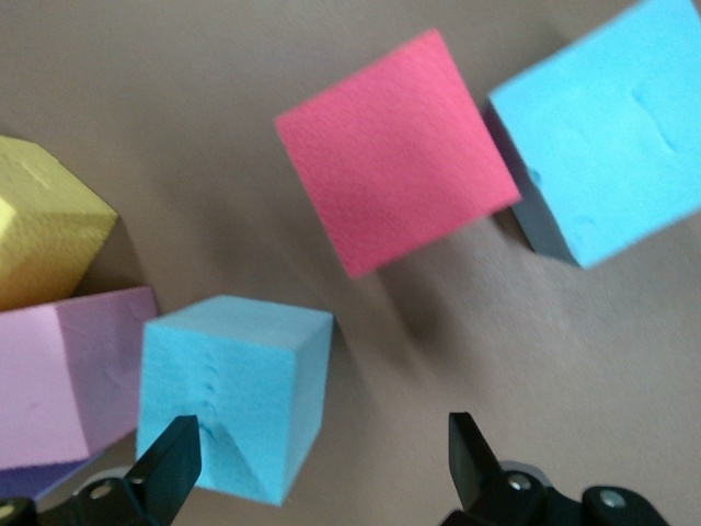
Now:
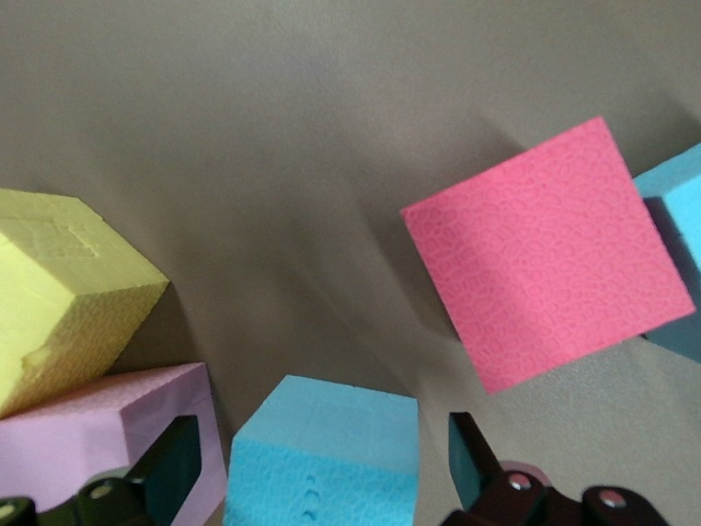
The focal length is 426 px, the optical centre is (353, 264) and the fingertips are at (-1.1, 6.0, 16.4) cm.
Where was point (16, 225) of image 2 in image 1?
out of view
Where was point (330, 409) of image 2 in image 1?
[246, 315]
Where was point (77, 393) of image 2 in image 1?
[31, 305]
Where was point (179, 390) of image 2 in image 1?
[121, 305]
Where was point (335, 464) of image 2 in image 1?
[228, 343]
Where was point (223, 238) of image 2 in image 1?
[164, 175]
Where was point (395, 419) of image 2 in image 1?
[303, 322]
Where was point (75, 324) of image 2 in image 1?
[21, 239]
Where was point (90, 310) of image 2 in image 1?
[34, 228]
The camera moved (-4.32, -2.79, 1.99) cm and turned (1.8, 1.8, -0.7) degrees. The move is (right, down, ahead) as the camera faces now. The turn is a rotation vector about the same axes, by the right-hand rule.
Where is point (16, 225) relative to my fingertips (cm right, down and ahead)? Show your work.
In image 1: out of view, so can't triangulate
Estimated depth ≈ 15.1 cm
Right of the camera ≈ -12.1 cm
Down from the camera ≈ -1.4 cm
From the fingertips = (right, down, depth) − fingertips = (-12.1, -1.4, 15.1) − (-1.1, 6.0, 16.4) = (-11.0, -7.4, -1.3) cm
Between the fingers? no
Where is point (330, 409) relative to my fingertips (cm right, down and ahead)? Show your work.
In image 1: (246, 315)
Lens distortion: small
With the camera's turn undone = (246, 315) rotated by (-1.8, -1.8, 0.7) degrees = (230, 328)
Shift in x = 230 − 330 = -100 px
Pixels from centre = 230 − 353 = -123 px
Depth = (focal length × move right − pixels from centre × move ahead) / shift = (426 × (-4.32) − (-123) × 1.99) / (-100) = (-1840.32 − (-244.77)) / (-100) = -1595.55 / (-100) = 16.0 cm
Right of the camera = (x − centre x) × depth / focal length = (330 − 353) × 16.0 / 426 = -0.9 cm
Down from the camera = (y − centre y) × depth / focal length = (409 − 264) × 16.0 / 426 = 5.4 cm
From the fingertips = (right, down, depth) − fingertips = (-0.9, 5.4, 16.0) − (-1.1, 6.0, 16.4) = (0.2, -0.6, -0.4) cm
Between the fingers? yes
